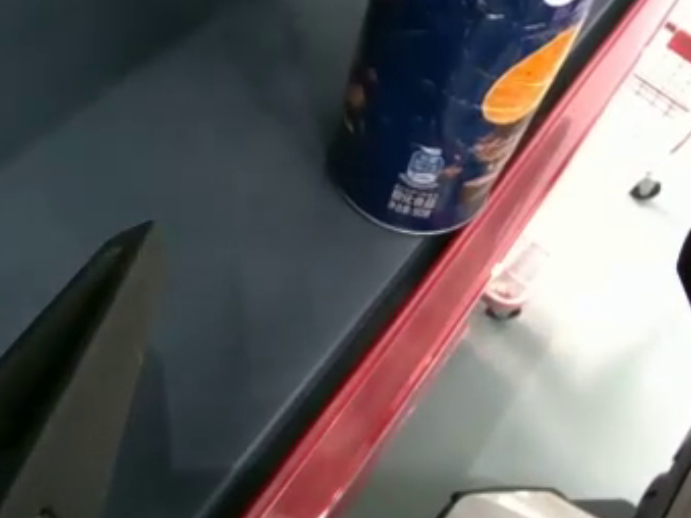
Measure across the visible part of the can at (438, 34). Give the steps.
Real size ≈ 5.9 cm
Edges: (369, 6), (552, 81)
Apparent size = √((552 − 369)² + (81 − 6)²) = 198 px
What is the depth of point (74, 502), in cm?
8.7
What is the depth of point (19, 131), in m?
0.252
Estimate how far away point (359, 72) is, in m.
0.219
